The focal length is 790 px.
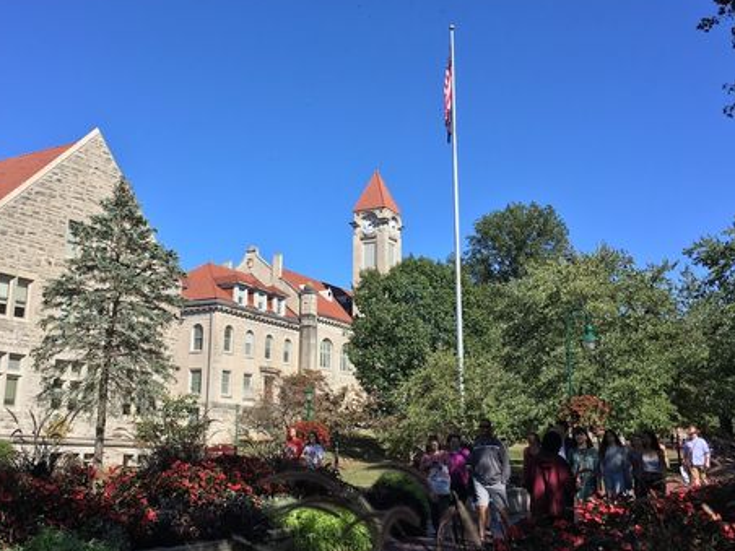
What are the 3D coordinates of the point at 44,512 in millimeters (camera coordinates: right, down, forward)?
(-3498, 2571, 8498)

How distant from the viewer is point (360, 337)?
5410 centimetres

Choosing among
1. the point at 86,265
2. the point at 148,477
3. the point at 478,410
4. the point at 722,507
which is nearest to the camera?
the point at 722,507

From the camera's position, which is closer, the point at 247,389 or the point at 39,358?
the point at 39,358

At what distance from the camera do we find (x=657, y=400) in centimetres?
2868

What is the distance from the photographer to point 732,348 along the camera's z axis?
87.5 ft

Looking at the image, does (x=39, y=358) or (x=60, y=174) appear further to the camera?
(x=60, y=174)

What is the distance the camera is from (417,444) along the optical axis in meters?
33.8

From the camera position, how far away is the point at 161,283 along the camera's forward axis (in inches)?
1076

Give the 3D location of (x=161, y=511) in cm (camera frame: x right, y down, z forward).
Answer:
(-264, 302, 1016)

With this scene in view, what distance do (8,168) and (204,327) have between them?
1883cm

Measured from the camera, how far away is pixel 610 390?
27.9m

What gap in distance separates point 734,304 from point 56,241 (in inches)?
1082

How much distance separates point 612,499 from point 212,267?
2120 inches

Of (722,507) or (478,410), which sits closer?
(722,507)

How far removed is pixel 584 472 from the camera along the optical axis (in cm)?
1324

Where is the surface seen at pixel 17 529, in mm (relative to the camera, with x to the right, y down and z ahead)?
(-3596, 2602, 8039)

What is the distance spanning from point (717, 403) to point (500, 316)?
35.8ft

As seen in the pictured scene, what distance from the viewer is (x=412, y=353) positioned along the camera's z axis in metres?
52.1

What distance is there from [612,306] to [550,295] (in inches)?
88.5

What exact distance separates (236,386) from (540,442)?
44909 mm

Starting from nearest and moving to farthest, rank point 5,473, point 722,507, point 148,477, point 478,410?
point 722,507 → point 5,473 → point 148,477 → point 478,410

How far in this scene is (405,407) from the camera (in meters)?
36.0
